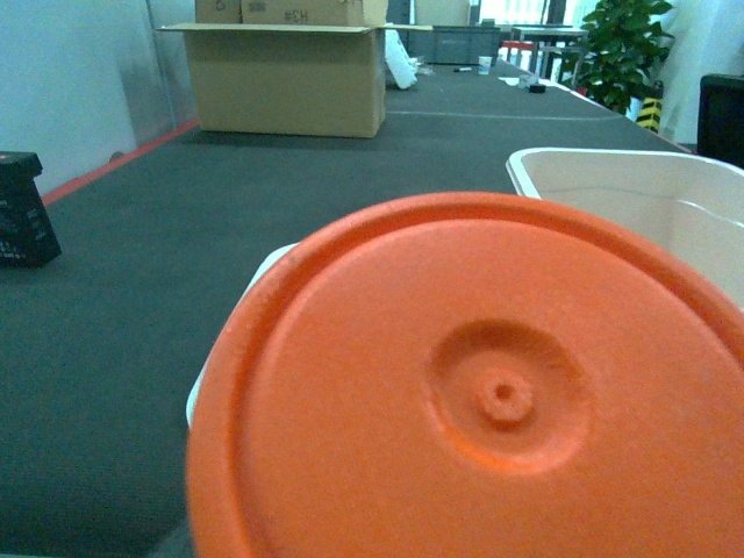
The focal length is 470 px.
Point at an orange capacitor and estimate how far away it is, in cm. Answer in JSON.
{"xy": [465, 395], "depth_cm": 7.5}
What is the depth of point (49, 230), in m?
0.59
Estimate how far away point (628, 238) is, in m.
0.09
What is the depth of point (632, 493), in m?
0.07
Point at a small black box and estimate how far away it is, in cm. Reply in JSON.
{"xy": [22, 209], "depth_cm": 55.0}
